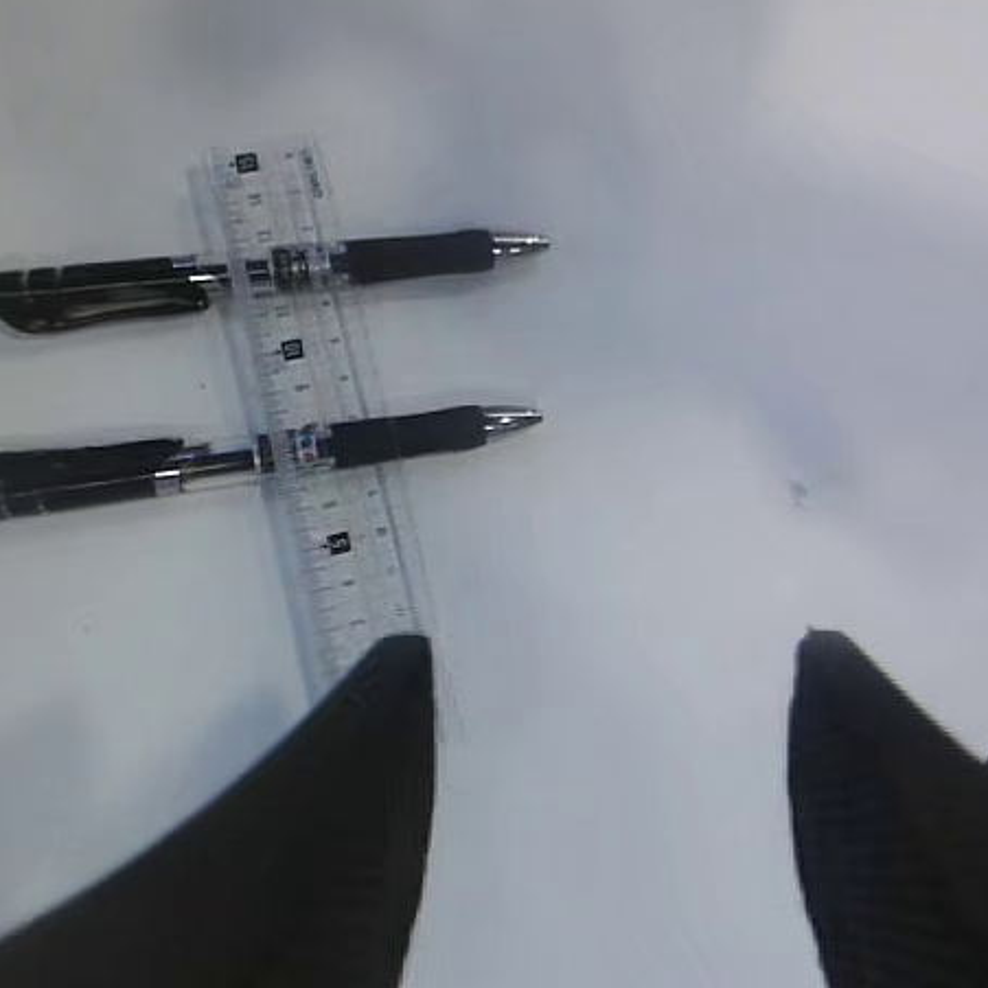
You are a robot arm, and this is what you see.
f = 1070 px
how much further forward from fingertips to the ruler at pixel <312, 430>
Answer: Roughly 15.1 cm.
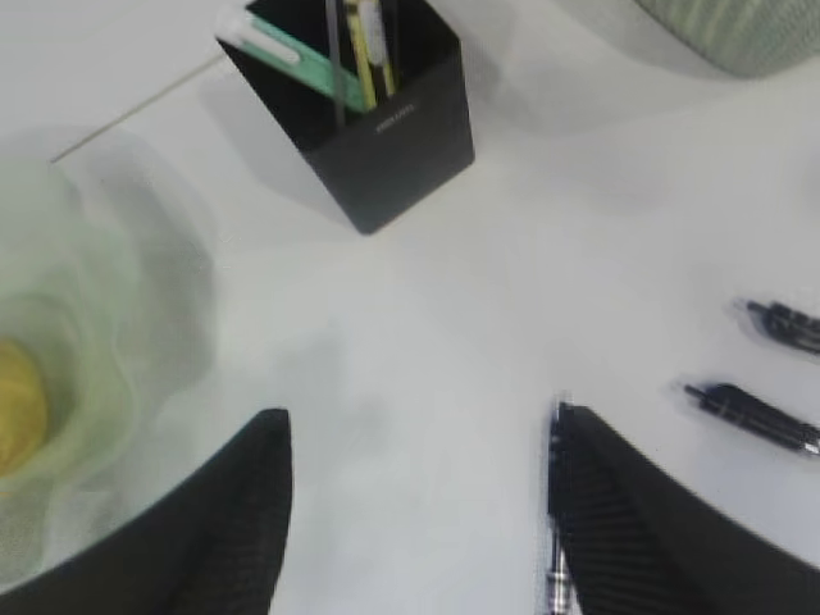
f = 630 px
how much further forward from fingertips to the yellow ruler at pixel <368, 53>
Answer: Roughly 19.5 cm.
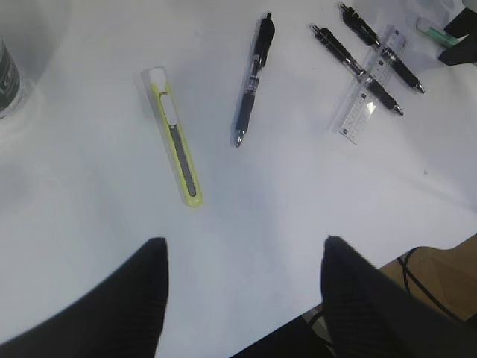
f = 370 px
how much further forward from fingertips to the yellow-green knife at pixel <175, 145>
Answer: Roughly 21.3 cm.
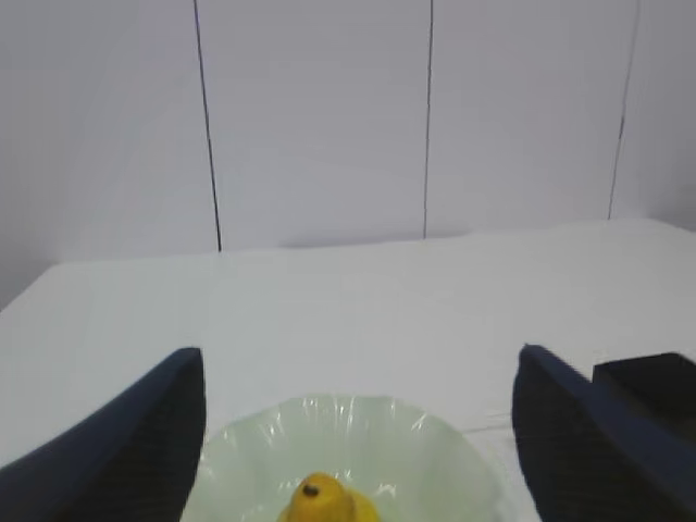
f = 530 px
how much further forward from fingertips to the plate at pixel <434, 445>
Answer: Roughly 22.6 cm.
